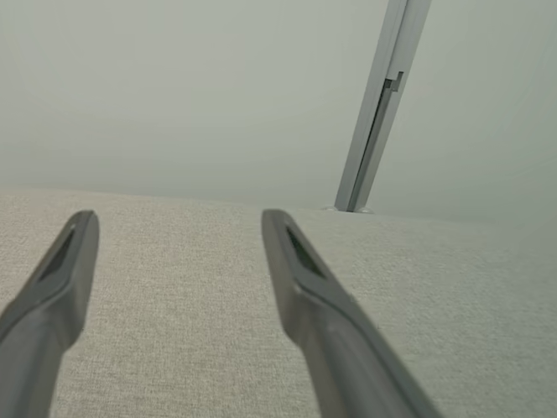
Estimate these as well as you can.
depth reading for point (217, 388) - 25.4 cm.
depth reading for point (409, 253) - 44.0 cm.
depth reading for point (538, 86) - 76.4 cm.
